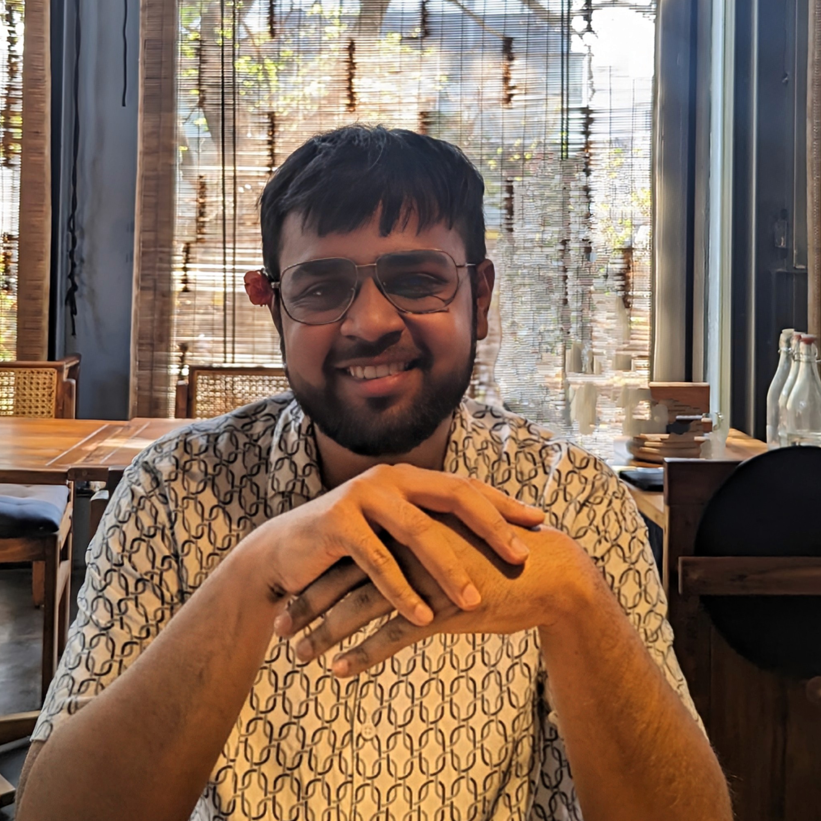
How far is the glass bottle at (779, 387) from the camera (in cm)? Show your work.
Opposite edges: (787, 327), (768, 447)
Actual size ≈ 24.8 cm
Apparent size = √((787 - 768)² + (447 - 327)²) = 121 px
Focal length ≈ 1160 px
Depth = focal length · actual size / apparent size = 1160 · 24.8 / 121 = 237.8 cm
